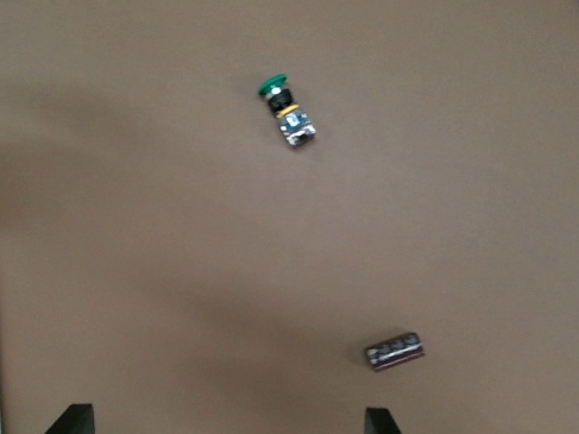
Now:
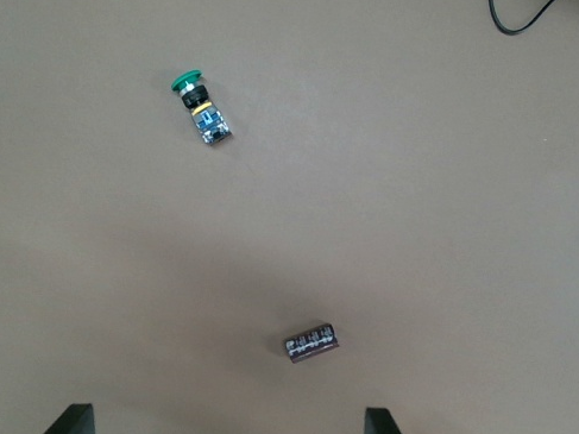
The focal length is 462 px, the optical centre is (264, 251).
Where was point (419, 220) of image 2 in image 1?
[508, 224]
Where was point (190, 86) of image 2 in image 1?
[276, 89]
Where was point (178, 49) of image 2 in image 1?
[264, 55]
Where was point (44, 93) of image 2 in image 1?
[133, 99]
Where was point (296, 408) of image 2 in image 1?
hidden
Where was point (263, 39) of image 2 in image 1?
[348, 45]
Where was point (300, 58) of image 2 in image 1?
[385, 62]
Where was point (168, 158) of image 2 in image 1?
[251, 162]
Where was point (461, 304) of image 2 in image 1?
[555, 314]
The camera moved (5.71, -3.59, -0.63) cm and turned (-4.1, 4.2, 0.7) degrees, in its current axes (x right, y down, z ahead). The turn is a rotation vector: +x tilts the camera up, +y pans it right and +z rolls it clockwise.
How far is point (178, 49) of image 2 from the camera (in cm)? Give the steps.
Same point in image 1: (264, 55)
Lens distortion: small
Without the rotation = (264, 55) rotated by (4.1, -4.2, -0.7) degrees = (227, 14)
Disparity in x = 227 − 178 = 49 px
Pixels from centre = 227 − 264 = -37 px
Depth = (focal length × move right − pixels from centre × move ahead) ÷ disparity = (462 × 5.71 − (-37) × (-0.63)) ÷ 49 = (2638.02 − 23.31) ÷ 49 = 2614.71 ÷ 49 = 53.4 cm
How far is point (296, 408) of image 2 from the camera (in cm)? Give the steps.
Same point in image 1: hidden, so can't triangulate
Depth by eye ≈ 59.2 cm
